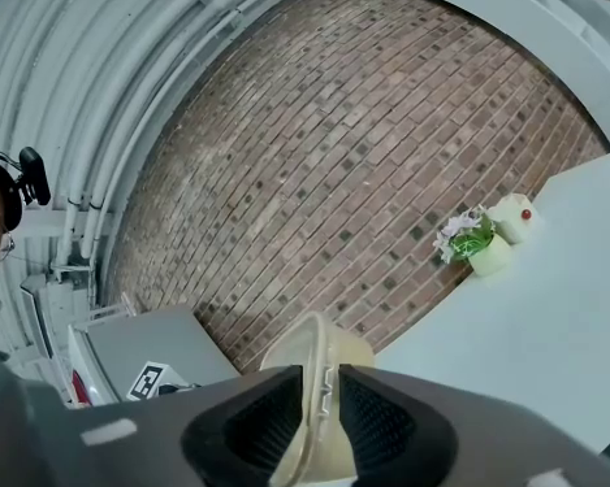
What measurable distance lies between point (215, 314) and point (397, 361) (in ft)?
2.720

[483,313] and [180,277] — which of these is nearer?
[483,313]

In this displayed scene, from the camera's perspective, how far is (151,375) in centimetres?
19.7

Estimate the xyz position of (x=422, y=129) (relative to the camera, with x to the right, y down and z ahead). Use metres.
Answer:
(0.407, -0.423, 0.598)

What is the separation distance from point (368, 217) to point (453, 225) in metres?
0.273

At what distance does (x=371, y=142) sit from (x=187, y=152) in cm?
94.0

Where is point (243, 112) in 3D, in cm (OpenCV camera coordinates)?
(-29.4, -63.1, 85.5)

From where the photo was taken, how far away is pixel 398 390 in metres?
0.063

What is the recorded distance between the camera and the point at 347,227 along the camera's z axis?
681 millimetres

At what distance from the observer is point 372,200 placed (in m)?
0.655

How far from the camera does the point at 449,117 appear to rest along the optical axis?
56.3 cm

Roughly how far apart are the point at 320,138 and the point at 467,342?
796mm

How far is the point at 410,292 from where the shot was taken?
23.60 inches

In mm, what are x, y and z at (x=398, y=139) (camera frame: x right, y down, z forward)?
(324, -380, 627)

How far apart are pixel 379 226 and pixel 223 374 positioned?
34.61 inches

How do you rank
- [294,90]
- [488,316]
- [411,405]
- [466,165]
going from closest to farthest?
[411,405]
[488,316]
[466,165]
[294,90]

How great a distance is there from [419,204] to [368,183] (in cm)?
18.7

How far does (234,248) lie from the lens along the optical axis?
84.4 cm

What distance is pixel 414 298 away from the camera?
1.949 feet

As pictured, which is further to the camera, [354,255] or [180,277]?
[180,277]

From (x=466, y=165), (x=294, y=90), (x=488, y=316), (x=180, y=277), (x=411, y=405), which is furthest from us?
(x=180, y=277)

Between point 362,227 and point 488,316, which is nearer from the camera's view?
point 488,316

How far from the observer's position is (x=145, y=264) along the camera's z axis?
1.113m
